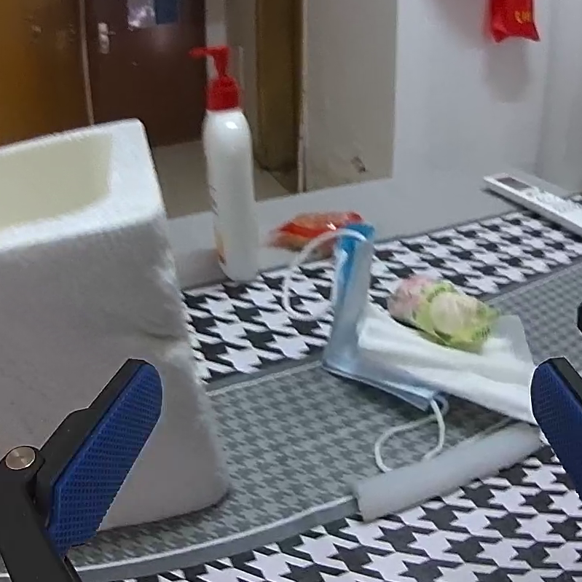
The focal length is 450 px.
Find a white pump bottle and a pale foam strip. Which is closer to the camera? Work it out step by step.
White pump bottle: at (229, 191), depth ≈ 34.5 cm
Pale foam strip: at (444, 467), depth ≈ 20.7 cm
Depths: 20.7 < 34.5
Closer to the camera: pale foam strip
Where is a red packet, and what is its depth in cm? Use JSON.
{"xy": [312, 226], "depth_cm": 43.4}
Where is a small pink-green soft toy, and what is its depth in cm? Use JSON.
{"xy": [441, 303], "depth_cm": 29.3}
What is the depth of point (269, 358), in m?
0.299
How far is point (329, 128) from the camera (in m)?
1.925
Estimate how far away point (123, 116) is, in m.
3.327
